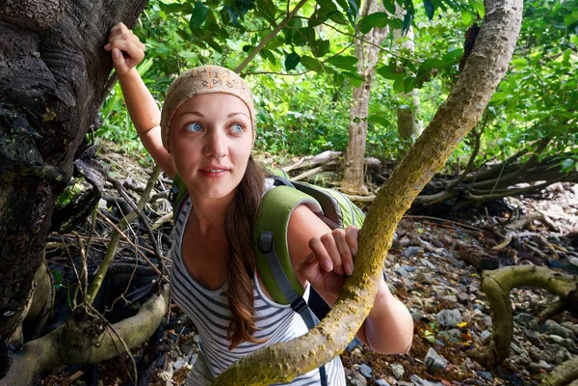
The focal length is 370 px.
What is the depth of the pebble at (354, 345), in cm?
314.3
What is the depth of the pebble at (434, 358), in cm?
301.0
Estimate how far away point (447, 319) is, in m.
3.703
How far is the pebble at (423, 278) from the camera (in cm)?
450.0
